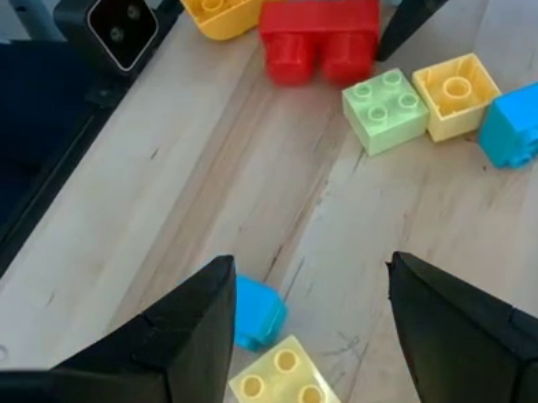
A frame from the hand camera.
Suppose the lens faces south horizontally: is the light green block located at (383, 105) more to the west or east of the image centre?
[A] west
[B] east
A
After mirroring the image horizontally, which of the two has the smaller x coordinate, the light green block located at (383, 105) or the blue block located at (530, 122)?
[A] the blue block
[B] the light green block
A
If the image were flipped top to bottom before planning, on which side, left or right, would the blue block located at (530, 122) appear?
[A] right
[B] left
A
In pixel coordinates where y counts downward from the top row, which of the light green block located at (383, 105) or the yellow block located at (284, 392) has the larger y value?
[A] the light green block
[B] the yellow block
B
